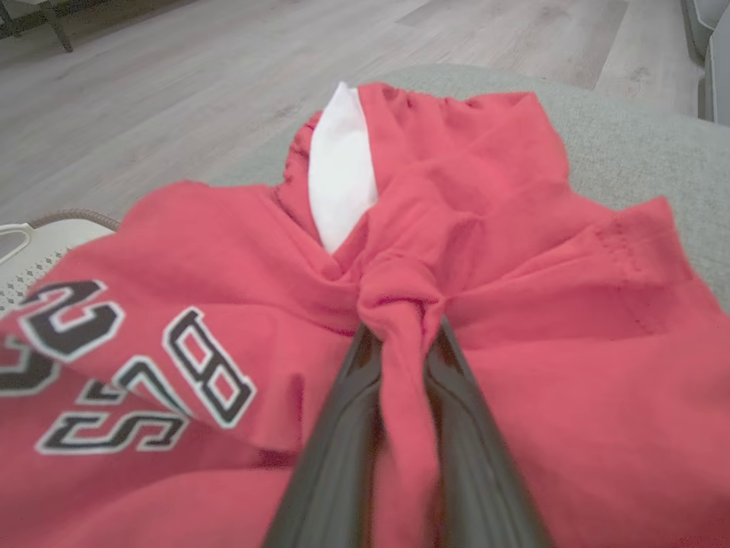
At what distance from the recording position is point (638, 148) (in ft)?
0.58

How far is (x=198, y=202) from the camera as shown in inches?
4.59

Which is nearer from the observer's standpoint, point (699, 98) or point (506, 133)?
point (506, 133)

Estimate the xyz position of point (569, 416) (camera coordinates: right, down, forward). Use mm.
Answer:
(44, 31, 75)

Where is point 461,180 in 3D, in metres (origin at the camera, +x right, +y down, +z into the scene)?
(0.031, -0.029, 0.116)

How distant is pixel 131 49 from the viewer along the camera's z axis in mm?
1220

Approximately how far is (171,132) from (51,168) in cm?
24.9

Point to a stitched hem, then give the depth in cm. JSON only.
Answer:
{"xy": [632, 251], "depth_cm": 9.8}

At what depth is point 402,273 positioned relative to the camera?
90 millimetres

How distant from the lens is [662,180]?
15.6 centimetres

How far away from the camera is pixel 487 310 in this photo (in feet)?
0.32

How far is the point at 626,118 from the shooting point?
199 mm

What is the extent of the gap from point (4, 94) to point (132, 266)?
1406mm

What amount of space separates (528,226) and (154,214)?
0.11m

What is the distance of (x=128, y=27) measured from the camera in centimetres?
134.0

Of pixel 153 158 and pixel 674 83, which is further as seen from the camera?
pixel 674 83

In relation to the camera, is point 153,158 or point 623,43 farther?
point 623,43

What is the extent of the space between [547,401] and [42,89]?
144.1 cm
